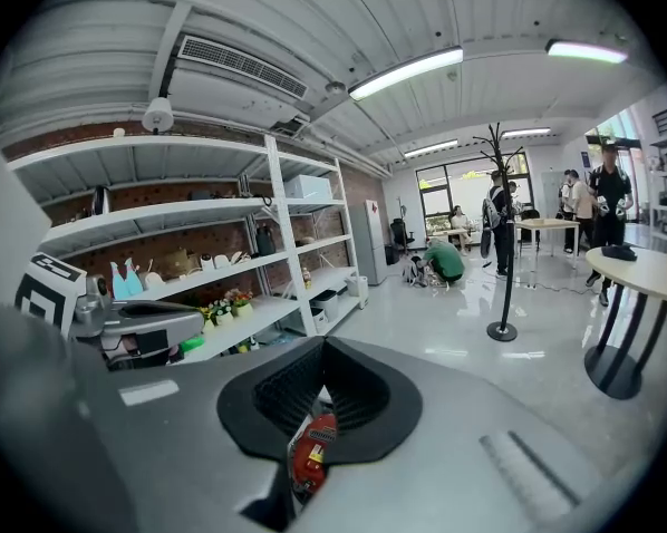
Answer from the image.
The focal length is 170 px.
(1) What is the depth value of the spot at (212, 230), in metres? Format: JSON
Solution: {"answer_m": 1.283}
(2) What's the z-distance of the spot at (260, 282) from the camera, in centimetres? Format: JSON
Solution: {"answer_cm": 161.6}
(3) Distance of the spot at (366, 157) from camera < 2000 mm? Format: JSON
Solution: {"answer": false}
